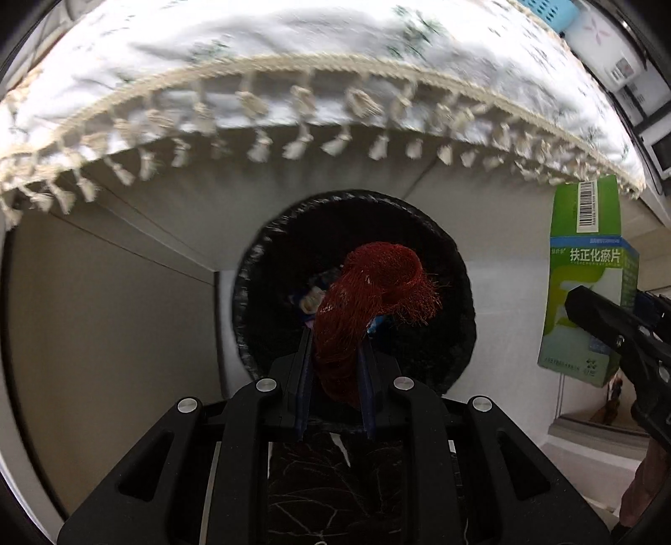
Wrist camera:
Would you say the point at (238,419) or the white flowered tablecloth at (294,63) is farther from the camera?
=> white flowered tablecloth at (294,63)
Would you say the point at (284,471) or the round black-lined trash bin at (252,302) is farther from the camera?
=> point at (284,471)
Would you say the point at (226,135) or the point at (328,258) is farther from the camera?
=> point at (328,258)
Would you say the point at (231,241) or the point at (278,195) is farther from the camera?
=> point at (231,241)
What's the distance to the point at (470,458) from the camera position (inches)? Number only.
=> 2.0
